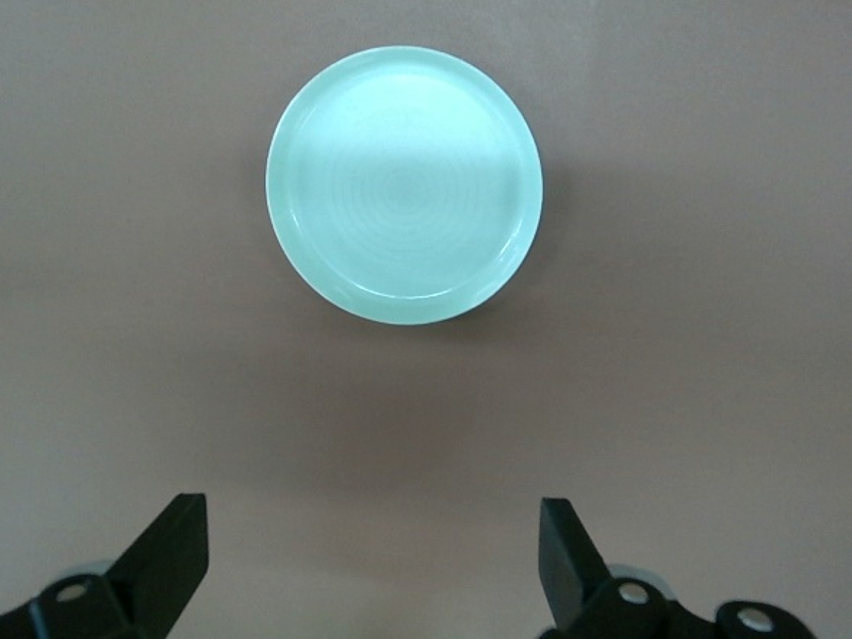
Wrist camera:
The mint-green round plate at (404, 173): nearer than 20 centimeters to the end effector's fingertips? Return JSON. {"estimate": false}
